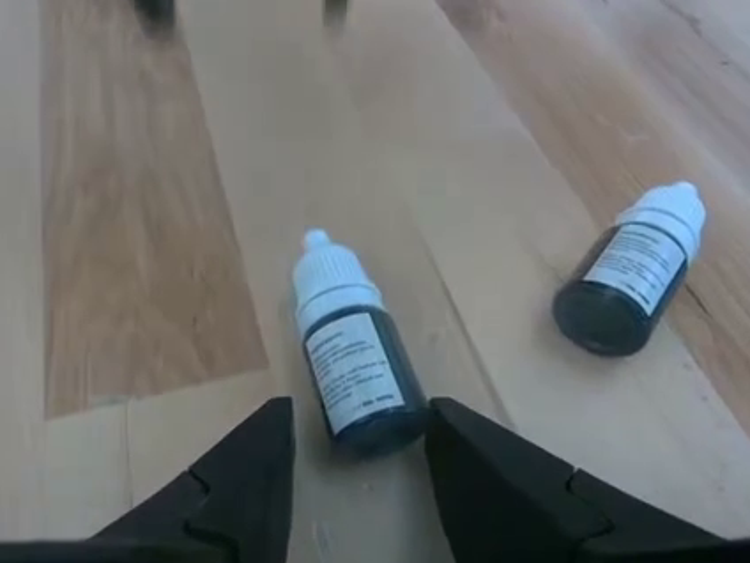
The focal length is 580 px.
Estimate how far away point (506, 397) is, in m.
0.116
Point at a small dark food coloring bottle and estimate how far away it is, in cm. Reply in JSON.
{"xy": [609, 307], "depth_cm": 11.0}
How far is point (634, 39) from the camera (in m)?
0.185
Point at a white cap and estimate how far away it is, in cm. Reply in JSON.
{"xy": [333, 284], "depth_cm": 11.2}
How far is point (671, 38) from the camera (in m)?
0.185
